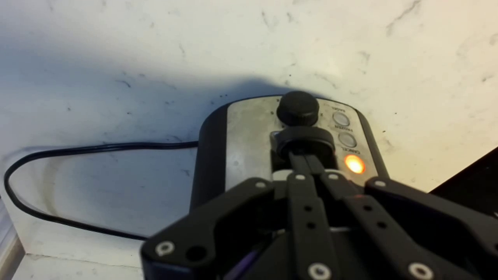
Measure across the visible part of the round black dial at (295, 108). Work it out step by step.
Physical size: about 2.8 cm
Edges: (277, 108), (319, 108)
Size in the image = 319 - 277 = 42 px
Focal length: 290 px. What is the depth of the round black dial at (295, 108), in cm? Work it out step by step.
Distance = focal length * physical size / size in the image = 290 * 2.8 / 42 = 19.3 cm
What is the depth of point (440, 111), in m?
0.25
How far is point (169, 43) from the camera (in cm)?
20.5
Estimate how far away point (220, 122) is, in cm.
20.8
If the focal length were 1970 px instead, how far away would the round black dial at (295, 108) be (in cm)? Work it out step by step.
Distance = focal length * physical size / size in the image = 1970 * 2.8 / 42 = 131.3 cm
